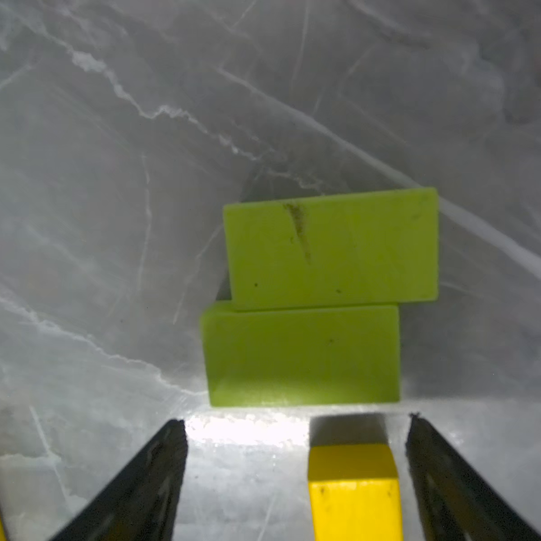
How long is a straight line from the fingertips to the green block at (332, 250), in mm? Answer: 57mm.
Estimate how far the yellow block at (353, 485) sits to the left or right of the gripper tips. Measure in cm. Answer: 2.2cm right.
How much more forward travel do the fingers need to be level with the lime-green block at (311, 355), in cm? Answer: 0.8cm.
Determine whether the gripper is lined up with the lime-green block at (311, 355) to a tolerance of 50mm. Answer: Yes.
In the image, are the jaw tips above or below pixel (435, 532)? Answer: Above.
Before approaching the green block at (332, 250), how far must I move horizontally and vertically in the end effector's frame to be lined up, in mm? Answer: 14mm right and 53mm up.
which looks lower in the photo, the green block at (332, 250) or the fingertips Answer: The fingertips.
